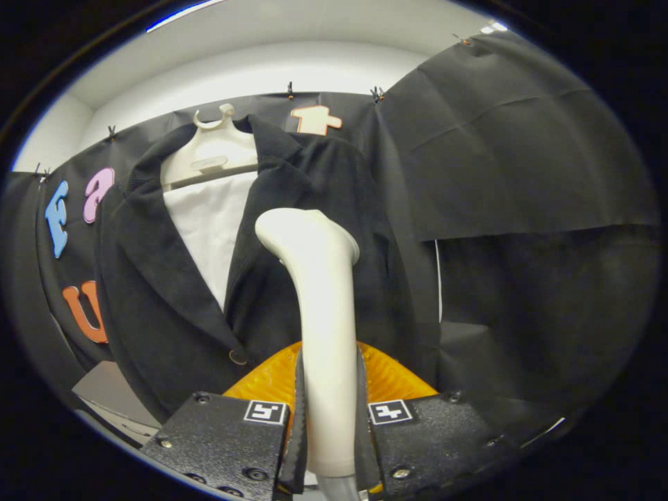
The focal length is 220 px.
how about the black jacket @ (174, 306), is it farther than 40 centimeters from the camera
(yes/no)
no
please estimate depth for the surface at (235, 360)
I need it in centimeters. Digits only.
19.4
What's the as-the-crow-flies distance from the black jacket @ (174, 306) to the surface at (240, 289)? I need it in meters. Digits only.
0.076
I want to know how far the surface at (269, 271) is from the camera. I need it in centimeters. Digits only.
22.2
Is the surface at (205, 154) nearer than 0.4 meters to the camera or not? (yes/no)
yes
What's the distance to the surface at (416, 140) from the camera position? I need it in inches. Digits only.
27.5
